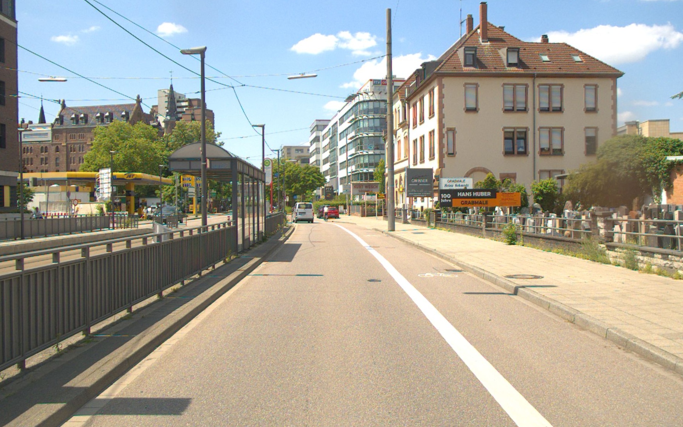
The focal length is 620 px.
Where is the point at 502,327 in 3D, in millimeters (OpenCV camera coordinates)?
(2037, 1376, 7874)

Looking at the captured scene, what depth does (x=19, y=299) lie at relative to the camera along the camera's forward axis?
17.2 ft

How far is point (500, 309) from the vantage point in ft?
30.3

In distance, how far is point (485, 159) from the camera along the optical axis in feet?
163

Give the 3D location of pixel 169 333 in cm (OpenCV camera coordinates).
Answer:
(-197, 131, 719)

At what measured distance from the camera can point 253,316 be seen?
8553mm

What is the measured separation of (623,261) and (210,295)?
9.16 metres

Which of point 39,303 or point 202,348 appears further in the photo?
point 202,348

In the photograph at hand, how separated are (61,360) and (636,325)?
20.9 feet

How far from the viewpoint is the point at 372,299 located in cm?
1011

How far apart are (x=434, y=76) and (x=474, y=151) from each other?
659cm

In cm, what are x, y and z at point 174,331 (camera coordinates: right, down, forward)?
(-197, 133, 738)

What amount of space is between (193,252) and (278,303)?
9.06 ft

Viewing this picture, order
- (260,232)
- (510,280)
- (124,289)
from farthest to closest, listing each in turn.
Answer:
(260,232) > (510,280) > (124,289)

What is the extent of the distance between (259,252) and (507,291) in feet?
28.7

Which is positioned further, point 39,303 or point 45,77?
point 45,77

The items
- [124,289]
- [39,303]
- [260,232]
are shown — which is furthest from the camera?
[260,232]

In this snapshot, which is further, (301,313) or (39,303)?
(301,313)

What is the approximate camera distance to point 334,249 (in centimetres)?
2134

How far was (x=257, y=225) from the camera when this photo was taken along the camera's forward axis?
22.3m

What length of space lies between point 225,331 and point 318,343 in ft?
4.34

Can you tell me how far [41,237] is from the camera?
1145 inches

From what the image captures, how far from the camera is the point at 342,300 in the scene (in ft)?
32.9
